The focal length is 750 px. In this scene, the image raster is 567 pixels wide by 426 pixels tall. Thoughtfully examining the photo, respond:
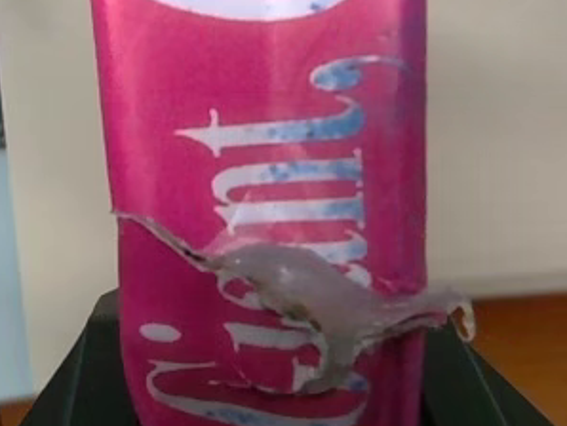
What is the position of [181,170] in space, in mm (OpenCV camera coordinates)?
(-8, -3, 59)

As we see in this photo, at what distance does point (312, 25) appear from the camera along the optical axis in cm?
5.9

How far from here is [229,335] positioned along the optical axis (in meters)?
0.06

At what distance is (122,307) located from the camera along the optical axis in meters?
0.06

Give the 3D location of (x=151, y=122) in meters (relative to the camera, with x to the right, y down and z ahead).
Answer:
(-0.010, -0.007, 0.059)

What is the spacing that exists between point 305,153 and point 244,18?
0.01 metres

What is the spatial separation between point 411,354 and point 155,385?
0.070 feet

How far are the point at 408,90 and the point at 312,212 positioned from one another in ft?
0.04

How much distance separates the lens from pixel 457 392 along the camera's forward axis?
0.07 metres

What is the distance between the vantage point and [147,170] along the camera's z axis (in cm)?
5.9

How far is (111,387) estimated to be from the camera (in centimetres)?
6.7

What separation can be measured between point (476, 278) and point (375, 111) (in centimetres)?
29.0

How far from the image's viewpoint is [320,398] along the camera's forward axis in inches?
2.32

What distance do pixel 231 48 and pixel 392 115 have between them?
14mm

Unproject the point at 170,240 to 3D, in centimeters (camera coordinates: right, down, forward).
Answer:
(-0.9, 0.2, 5.9)

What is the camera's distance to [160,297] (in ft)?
0.19

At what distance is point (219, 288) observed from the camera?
58 millimetres

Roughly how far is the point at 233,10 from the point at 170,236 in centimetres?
1.8
